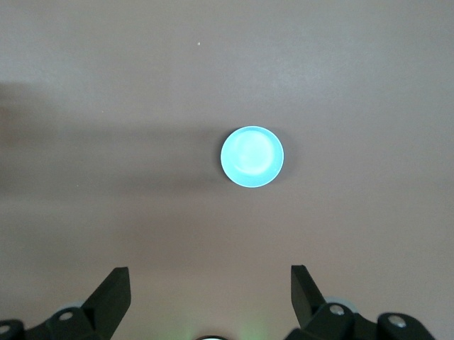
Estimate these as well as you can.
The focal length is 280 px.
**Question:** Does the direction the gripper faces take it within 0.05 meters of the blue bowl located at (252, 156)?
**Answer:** No

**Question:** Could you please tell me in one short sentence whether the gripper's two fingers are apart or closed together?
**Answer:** The gripper's two fingers are apart.

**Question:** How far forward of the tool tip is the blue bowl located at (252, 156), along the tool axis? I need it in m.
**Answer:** 0.409 meters

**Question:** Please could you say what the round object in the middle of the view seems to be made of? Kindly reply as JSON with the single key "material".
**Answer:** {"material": "plastic"}

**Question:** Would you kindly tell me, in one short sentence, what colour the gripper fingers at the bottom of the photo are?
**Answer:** The gripper fingers are black.

